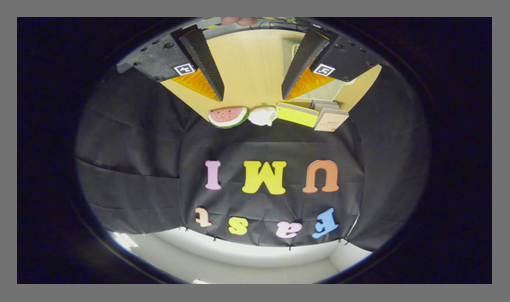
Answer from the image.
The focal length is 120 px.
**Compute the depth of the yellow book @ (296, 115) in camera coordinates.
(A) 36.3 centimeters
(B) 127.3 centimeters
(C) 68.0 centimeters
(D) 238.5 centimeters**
C

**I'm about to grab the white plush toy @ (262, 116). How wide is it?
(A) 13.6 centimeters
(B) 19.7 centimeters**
B

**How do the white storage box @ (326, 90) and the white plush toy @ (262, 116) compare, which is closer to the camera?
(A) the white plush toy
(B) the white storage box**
B

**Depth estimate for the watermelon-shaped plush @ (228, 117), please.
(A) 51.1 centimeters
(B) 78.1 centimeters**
B

